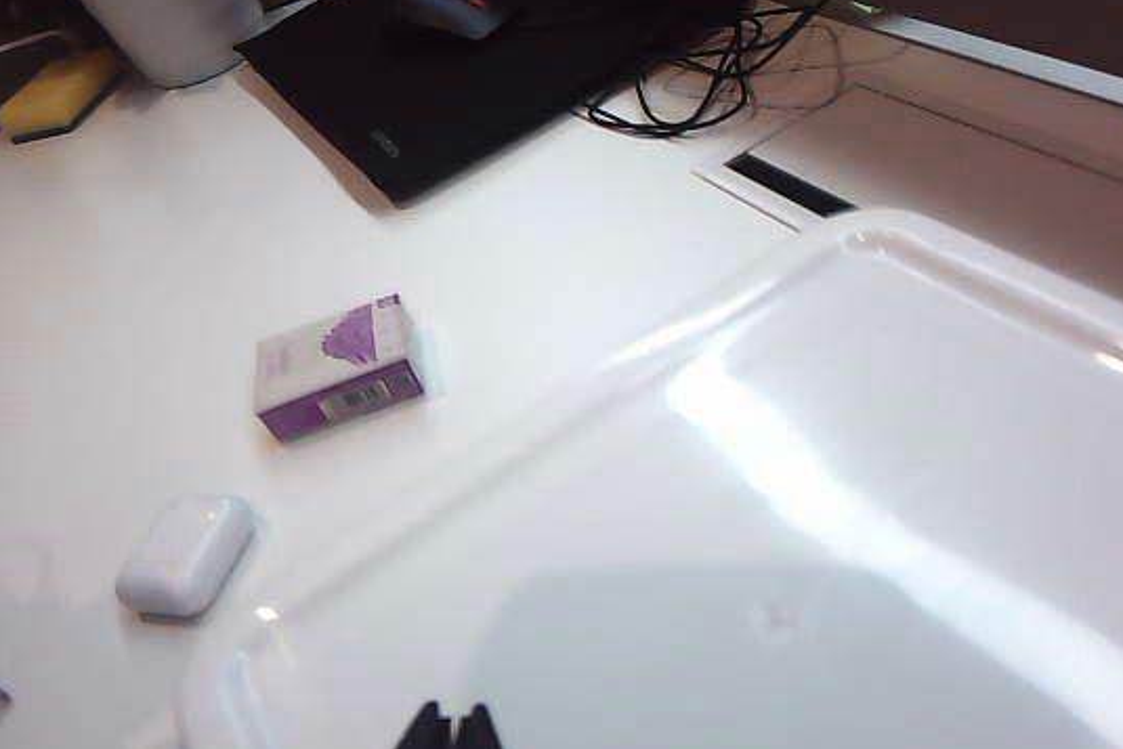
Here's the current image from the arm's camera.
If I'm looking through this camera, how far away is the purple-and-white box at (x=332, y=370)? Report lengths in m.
About 0.439 m from the camera.
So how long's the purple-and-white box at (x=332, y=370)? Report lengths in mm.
Probably 75 mm.
